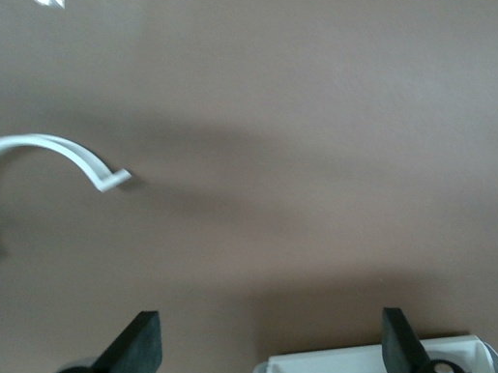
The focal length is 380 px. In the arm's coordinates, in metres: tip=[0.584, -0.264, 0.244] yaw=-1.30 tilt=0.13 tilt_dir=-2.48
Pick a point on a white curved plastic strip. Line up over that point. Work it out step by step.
White curved plastic strip: pixel (97, 171)
Where the gripper would land: (275, 183)
Offset right in the picture ≈ -0.184 m
Offset up in the picture ≈ 0.022 m
Picture right, in the arm's axes = (cos(yaw), sin(yaw)) = (cos(-1.30), sin(-1.30)) = (0.267, -0.964)
Picture up, in the arm's axes = (-sin(yaw), cos(yaw)) = (0.964, 0.267)
Move = offset right × picture right + offset up × picture up = -0.184 × (0.267, -0.964) + 0.022 × (0.964, 0.267) = (-0.028, 0.183) m
Target = tip + move = (0.584, -0.264) + (-0.028, 0.183) = (0.556, -0.081) m
Length of the move = √((-0.028)² + 0.183²) = 0.185 m
Lined up already (within 0.02 m)? 0.185 ≥ 0.02, so no
